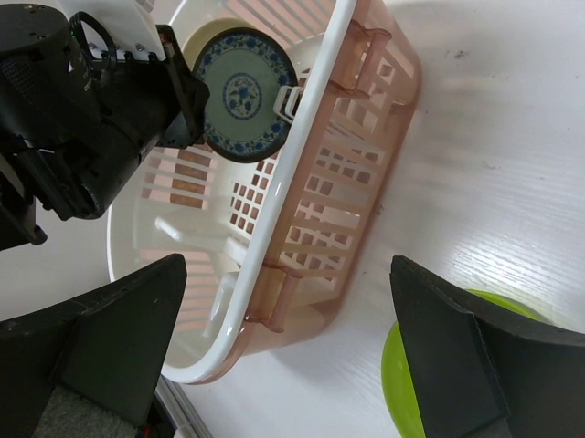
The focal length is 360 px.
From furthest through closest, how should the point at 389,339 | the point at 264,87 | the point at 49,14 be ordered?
the point at 264,87
the point at 389,339
the point at 49,14

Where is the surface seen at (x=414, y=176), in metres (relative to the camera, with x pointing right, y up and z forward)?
(0.114, 0.040, 0.358)

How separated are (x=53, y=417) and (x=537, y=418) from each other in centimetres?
9.2

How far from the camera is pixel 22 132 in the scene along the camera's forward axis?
0.188 m

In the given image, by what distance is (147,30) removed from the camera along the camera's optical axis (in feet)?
0.767

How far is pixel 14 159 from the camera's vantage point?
0.197m

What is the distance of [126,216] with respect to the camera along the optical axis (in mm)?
466

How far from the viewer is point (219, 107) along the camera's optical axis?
35.0 cm

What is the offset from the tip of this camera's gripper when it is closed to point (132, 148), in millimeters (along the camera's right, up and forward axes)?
(-107, 65, 91)

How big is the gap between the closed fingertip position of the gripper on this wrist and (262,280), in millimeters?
111

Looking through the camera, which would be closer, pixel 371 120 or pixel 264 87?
pixel 371 120

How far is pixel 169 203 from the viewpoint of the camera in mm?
508

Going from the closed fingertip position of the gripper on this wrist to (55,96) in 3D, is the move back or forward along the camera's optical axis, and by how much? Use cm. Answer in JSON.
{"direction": "forward", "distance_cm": 3.2}

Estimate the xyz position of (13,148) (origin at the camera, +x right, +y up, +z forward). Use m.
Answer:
(-0.157, 0.037, 0.194)

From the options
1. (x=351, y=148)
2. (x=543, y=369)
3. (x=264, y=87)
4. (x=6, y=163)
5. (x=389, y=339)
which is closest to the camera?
(x=543, y=369)

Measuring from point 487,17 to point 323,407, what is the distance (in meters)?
0.424

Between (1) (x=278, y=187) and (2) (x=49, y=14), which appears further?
(1) (x=278, y=187)

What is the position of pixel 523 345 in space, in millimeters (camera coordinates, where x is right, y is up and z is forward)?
(38, -22, 60)

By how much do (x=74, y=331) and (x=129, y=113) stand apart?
0.660ft

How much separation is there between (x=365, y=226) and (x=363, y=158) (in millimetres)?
82

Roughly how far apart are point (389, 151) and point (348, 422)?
27.5cm

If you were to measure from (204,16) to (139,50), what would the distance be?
22.5cm

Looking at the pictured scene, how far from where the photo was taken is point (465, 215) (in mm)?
318

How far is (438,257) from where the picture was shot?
32.7 centimetres

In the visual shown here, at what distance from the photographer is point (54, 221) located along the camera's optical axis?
0.700m

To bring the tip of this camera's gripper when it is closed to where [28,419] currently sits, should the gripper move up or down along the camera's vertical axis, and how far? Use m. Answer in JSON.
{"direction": "down", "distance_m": 0.019}

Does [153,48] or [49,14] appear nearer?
[49,14]
